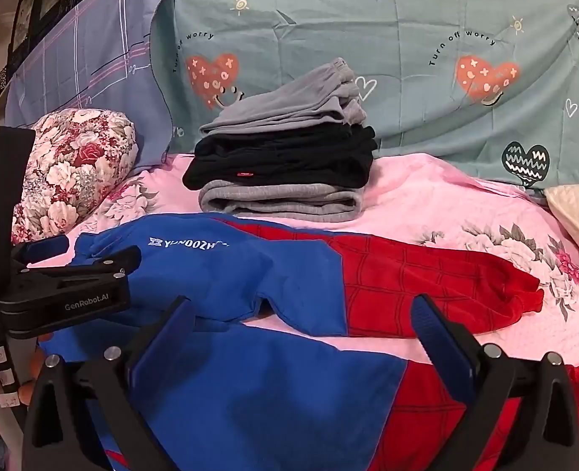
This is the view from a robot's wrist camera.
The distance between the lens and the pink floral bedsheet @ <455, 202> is 14.9 inches.
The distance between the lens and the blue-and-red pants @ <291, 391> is 6.5 inches.
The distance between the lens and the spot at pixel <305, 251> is 11.2 inches.
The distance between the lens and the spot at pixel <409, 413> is 5.6 inches.
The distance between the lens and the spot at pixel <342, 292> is 9.9 inches.
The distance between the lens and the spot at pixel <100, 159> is 16.9 inches.
